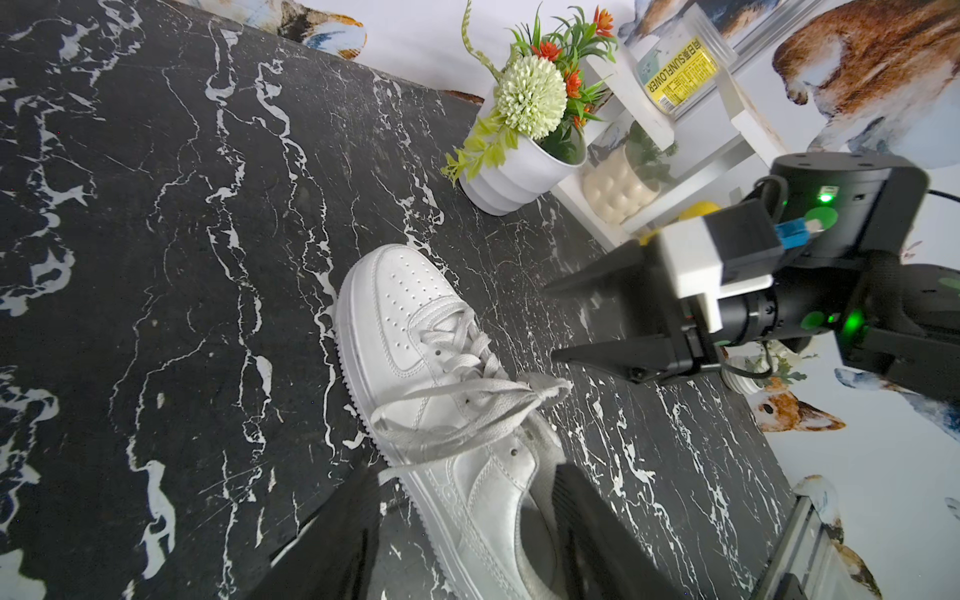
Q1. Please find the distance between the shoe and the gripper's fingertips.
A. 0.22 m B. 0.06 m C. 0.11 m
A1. C

